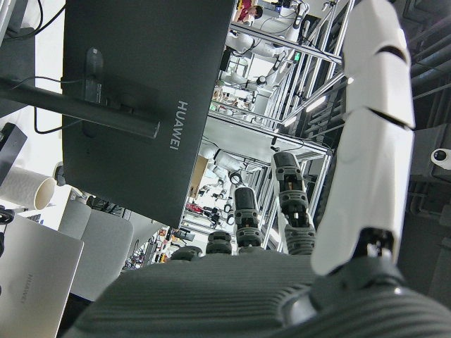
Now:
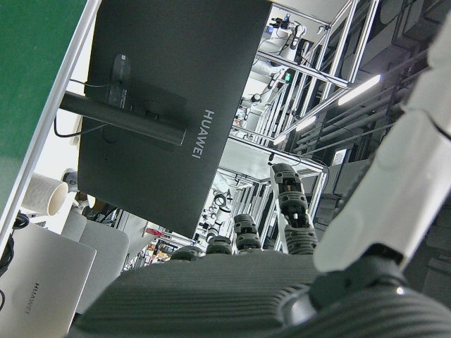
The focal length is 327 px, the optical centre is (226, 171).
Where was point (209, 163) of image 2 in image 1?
[188, 154]
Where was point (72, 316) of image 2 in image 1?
[64, 305]
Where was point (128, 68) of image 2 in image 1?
[101, 62]
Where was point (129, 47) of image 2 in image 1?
[100, 41]
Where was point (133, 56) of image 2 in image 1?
[104, 50]
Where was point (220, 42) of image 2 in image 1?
[187, 32]
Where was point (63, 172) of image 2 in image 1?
[55, 165]
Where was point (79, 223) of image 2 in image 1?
[84, 213]
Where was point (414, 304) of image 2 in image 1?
on the gripper
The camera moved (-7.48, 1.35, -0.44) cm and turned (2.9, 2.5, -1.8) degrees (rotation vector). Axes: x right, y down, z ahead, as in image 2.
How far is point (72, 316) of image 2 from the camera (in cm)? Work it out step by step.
Same point in image 1: (64, 305)
Lens distortion: small
Corrected for the turn = (64, 305) rotated by (-2.9, -2.5, 1.8) degrees = (37, 323)
Parallax in x = 37 - 72 = -35 px
Pixels from centre = 37 - 226 = -189 px
Depth = (focal length * move right - pixels from centre * move ahead) / parallax = (327 * (-7.48) - (-189) * (-0.44)) / (-35) = (-2445.96 - 83.16) / (-35) = -2529.12 / (-35) = 72.3 cm
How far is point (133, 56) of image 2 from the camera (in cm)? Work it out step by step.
Same point in image 1: (104, 50)
Lens distortion: small
Corrected for the turn = (104, 50) rotated by (-2.9, -2.5, 1.8) degrees = (93, 63)
Parallax in x = 93 - 133 = -40 px
Pixels from centre = 93 - 226 = -133 px
Depth = (focal length * move right - pixels from centre * move ahead) / parallax = (327 * (-7.48) - (-133) * (-0.44)) / (-40) = (-2445.96 - 58.52) / (-40) = -2504.48 / (-40) = 62.6 cm
